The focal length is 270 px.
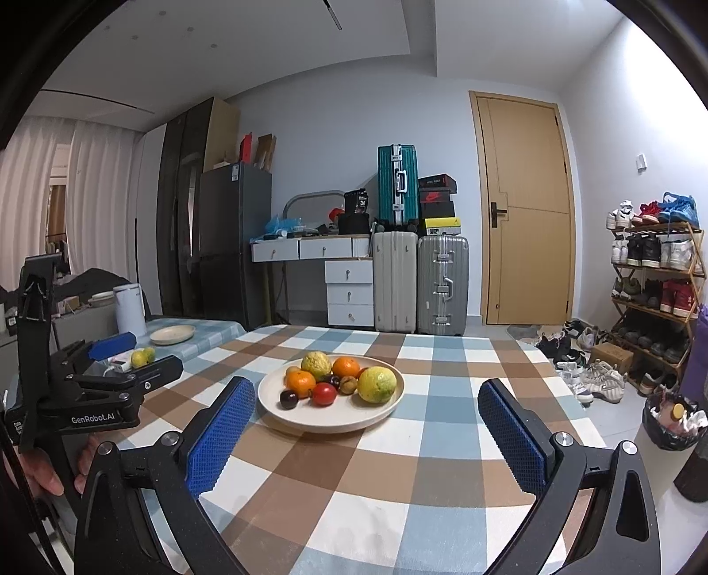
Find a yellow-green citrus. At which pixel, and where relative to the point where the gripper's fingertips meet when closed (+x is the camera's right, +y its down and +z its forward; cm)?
(377,384), offset (1.3, 6.0, 19.7)

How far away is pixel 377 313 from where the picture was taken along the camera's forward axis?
1938 mm

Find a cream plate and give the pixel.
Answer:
(283, 414)

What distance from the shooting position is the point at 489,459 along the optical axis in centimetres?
22.3

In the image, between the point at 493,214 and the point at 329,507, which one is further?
the point at 493,214

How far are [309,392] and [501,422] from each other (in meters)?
0.301

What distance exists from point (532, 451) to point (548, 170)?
9.078 feet

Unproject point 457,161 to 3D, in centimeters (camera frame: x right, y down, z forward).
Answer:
(79.9, -126.9, 203.9)

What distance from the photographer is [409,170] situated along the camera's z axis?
68.34 inches

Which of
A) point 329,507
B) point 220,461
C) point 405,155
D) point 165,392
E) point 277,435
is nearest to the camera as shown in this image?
point 220,461

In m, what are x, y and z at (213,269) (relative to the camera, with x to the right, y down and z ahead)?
(-1.359, -0.329, 2.119)

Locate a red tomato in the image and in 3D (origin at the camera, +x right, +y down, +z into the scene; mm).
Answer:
(324, 394), at (-53, 112, 329)

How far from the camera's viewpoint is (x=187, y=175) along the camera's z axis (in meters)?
2.061

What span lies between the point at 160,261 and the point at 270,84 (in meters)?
2.326

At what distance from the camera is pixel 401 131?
206.9 cm

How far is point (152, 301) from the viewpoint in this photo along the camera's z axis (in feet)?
8.061

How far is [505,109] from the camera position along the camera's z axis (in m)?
1.815

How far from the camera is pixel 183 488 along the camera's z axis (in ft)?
0.149

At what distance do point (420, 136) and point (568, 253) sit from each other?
1.742 metres

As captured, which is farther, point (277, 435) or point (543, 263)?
point (543, 263)
